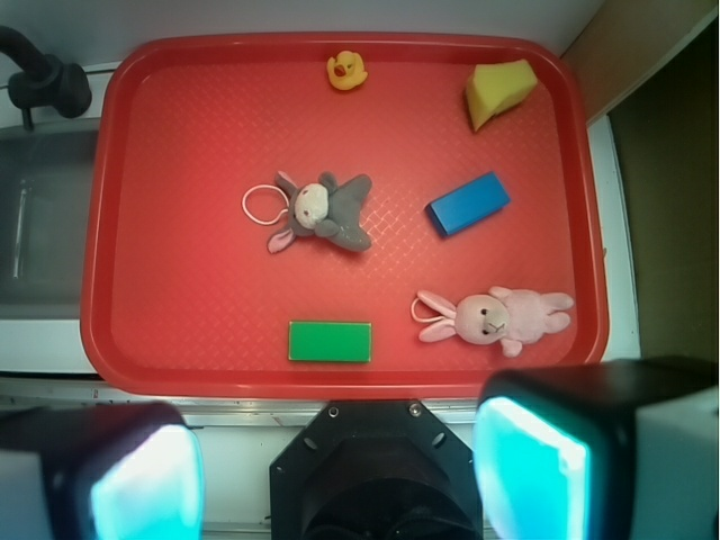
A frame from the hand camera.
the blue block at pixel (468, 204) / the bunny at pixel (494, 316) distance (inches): 3.5
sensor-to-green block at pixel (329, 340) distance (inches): 10.9
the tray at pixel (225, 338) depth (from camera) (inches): 11.3
